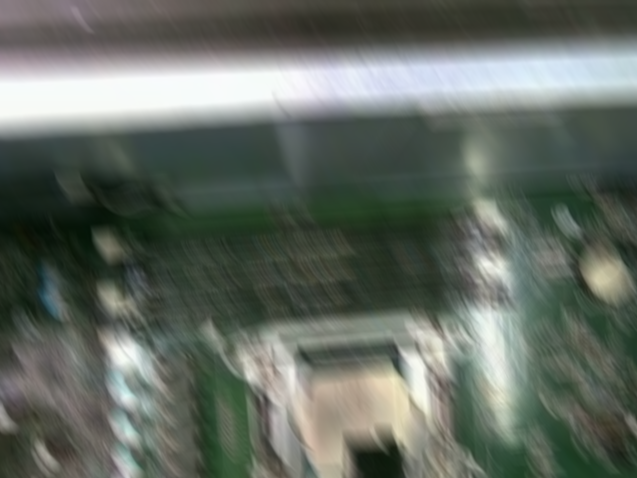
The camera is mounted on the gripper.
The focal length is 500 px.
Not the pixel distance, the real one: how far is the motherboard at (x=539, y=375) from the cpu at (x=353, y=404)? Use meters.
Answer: 0.083 meters
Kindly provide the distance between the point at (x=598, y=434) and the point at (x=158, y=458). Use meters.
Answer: 0.184 meters
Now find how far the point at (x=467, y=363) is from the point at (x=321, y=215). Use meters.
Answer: 0.089 meters
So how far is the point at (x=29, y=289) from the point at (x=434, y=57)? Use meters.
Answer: 0.199 meters
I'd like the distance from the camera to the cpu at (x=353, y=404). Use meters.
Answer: 0.199 meters
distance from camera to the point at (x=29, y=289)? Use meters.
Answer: 0.207 meters
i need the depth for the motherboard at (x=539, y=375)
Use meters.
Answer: 0.210 meters
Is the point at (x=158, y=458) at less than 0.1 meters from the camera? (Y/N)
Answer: N
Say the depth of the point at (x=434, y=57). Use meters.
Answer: 0.063 meters
